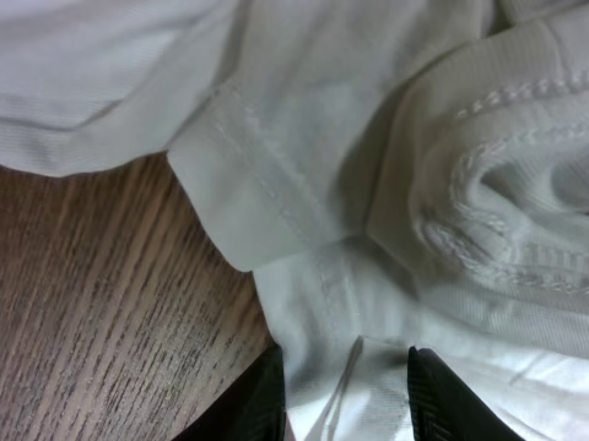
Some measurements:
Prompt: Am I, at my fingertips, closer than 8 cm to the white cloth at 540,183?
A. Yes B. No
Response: A

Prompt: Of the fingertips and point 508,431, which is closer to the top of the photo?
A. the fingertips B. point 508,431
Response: A

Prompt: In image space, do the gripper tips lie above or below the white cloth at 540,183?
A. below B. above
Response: A

